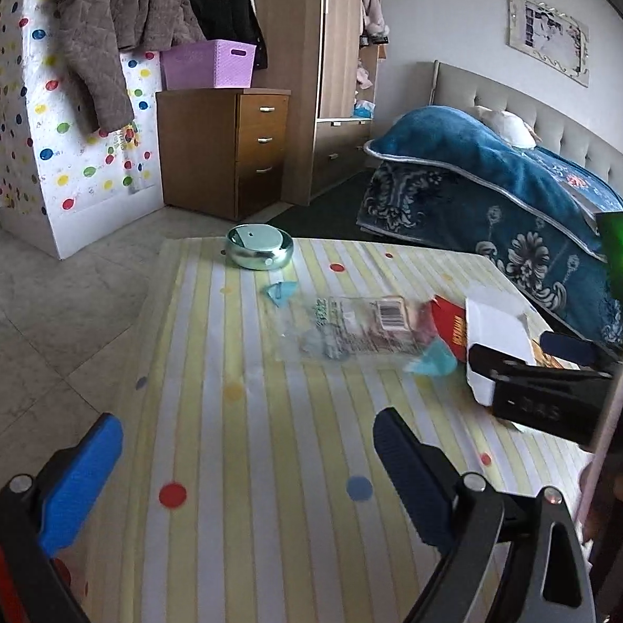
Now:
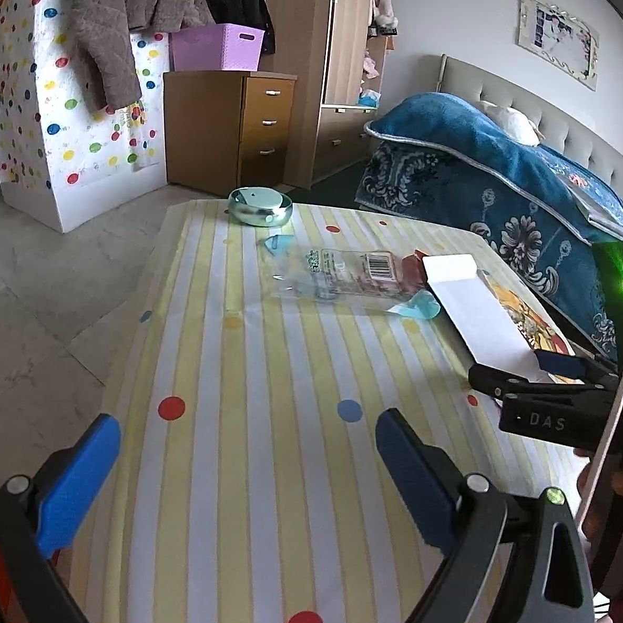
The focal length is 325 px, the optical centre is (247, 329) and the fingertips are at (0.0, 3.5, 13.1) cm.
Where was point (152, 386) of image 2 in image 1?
[152, 465]
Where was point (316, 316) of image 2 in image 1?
[324, 382]
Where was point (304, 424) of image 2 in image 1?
[312, 510]
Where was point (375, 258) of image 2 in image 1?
[386, 305]
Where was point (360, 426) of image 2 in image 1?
[370, 504]
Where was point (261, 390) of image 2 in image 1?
[266, 477]
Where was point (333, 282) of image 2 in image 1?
[343, 337]
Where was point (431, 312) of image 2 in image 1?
[446, 366]
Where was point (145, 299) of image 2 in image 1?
[140, 357]
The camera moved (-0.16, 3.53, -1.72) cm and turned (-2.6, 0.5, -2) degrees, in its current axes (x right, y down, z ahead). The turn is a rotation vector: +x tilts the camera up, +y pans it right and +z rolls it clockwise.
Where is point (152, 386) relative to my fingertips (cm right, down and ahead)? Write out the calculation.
In image 1: (152, 465)
Lens distortion: too large to triangulate
Depth by eye: about 17.9 cm
Right of the camera: about -5.5 cm
Down from the camera: about 3.3 cm
Offset = (right, down, depth) - fingertips = (-5.5, 3.3, 17.9) - (0.0, 3.5, 13.1) = (-5.5, -0.2, 4.8) cm
Would closing now pinch that exact spot? no
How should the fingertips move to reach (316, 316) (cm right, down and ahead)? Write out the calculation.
In image 1: (324, 382)
Lens distortion: small
Corrected for the turn = (324, 382) rotated by (2.6, -0.5, 2) degrees = (319, 369)
Parallax in y = 369 - 316 = 53 px
Pixels from centre = 369 - 329 = 40 px
Depth = (focal length * move down - pixels from centre * move ahead) / parallax = (325 * 3.53 - 40 * (-1.72)) / 53 = (1147.25 - (-68.8)) / 53 = 1216.05 / 53 = 22.9 cm
Right of the camera = (x - centre x) * depth / focal length = (316 - 247) * 22.9 / 325 = 4.9 cm
Down from the camera = (y - centre y) * depth / focal length = (316 - 329) * 22.9 / 325 = -0.9 cm
Offset = (right, down, depth) - fingertips = (4.9, -0.9, 22.9) - (0.0, 3.5, 13.1) = (4.9, -4.4, 9.8) cm
Would closing now pinch that exact spot? no
